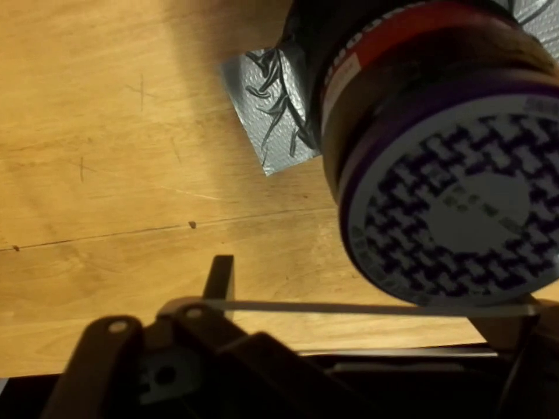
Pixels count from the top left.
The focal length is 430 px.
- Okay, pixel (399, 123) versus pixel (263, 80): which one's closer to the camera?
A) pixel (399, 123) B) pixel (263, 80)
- A
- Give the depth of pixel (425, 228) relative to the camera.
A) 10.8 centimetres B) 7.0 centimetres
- A
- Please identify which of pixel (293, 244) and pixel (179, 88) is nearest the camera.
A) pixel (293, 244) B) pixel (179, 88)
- B
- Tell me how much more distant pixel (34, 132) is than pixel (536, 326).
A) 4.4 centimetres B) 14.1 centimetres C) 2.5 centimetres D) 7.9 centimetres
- B
